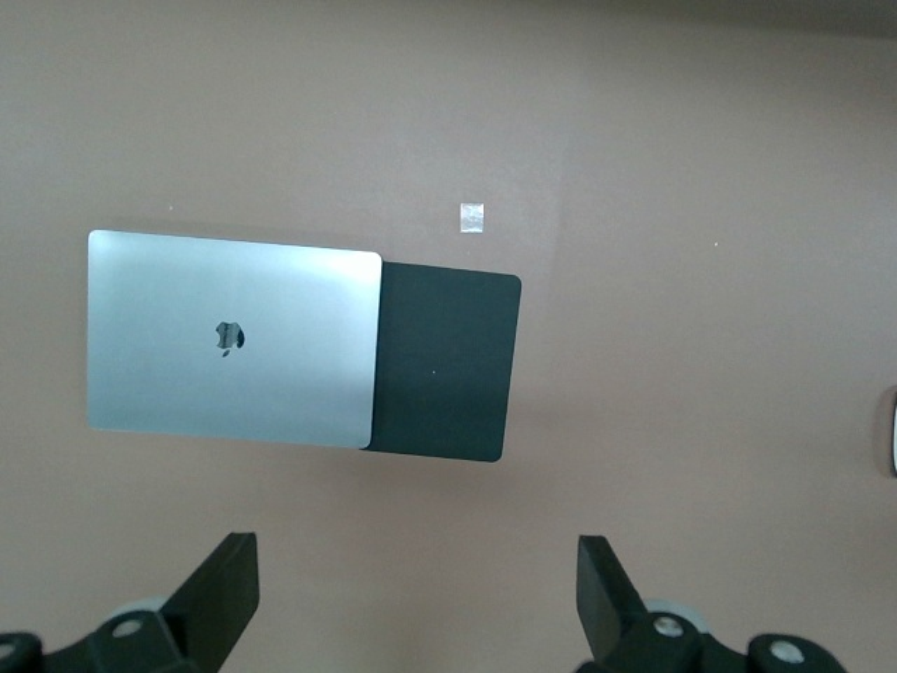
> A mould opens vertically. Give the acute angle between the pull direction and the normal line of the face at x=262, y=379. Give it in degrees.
1°
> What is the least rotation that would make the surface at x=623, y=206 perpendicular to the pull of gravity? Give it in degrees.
0°
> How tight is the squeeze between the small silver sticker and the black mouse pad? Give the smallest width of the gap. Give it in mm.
40 mm
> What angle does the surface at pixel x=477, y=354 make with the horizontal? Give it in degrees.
1°
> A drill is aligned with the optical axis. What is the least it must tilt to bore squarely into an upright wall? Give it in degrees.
83°
